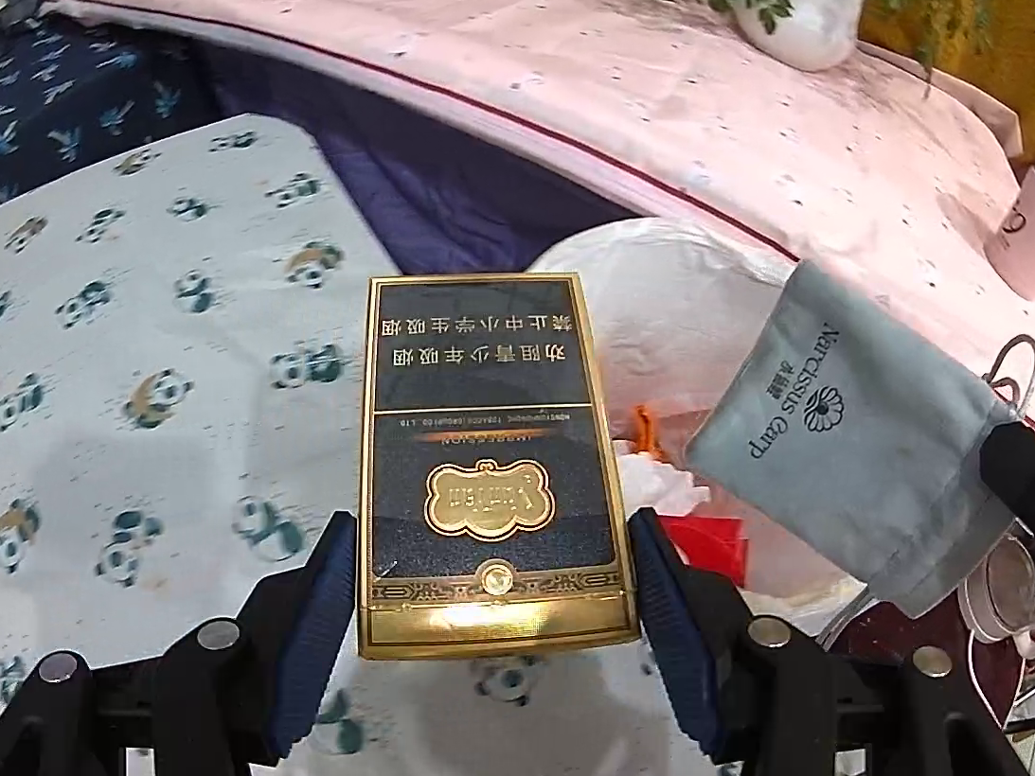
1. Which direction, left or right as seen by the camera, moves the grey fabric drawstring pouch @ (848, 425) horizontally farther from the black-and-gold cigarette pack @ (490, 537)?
right
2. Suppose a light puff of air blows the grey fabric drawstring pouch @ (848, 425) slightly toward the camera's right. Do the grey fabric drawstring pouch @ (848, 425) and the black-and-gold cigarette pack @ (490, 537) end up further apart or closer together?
further apart
